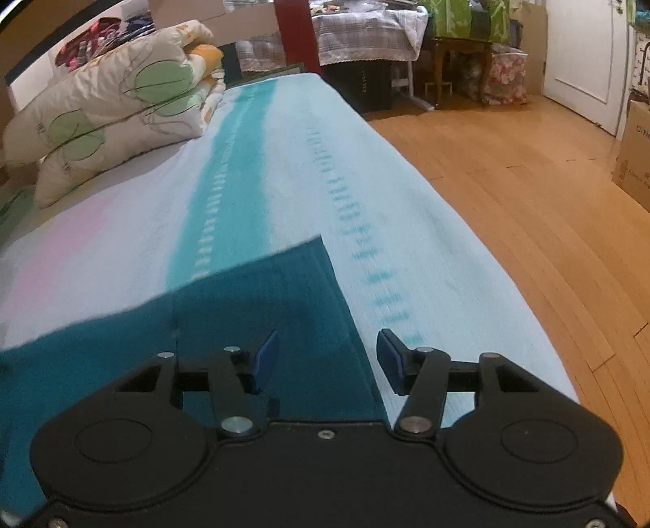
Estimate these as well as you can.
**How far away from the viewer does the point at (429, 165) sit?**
0.970m

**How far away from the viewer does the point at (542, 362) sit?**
0.169m

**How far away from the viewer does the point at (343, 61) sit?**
1.063m

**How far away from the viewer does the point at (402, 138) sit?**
1.130m

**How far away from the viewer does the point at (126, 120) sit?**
0.487m

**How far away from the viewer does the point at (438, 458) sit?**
0.047m

